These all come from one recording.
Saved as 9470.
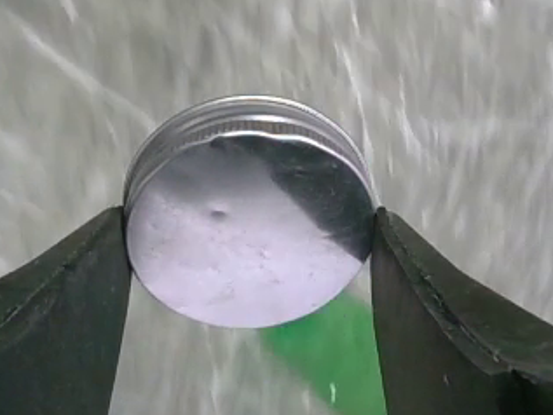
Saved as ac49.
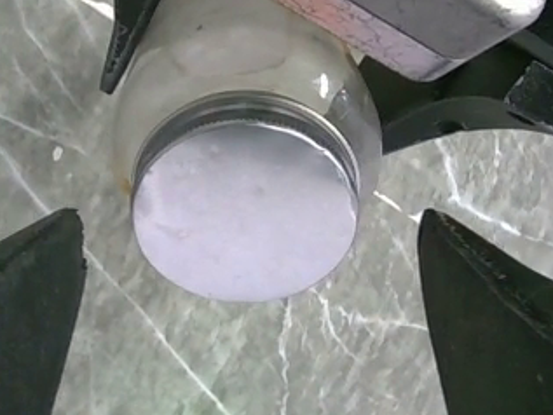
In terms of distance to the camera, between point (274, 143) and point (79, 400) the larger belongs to point (79, 400).
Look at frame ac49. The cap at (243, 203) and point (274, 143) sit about 1.7 centimeters from each other.
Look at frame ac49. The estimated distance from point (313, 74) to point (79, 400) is 35.3 centimeters.
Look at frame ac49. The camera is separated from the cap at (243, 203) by 15.7 centimeters.
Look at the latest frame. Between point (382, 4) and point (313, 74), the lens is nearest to point (382, 4).
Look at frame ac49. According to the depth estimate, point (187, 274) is 16.8 centimeters from the camera.
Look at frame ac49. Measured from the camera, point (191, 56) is 16.6 centimeters away.
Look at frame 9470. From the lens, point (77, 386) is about 11.1 centimeters away.
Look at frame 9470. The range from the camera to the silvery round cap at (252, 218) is 13.9 centimeters.
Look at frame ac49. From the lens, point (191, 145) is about 14.7 centimeters away.
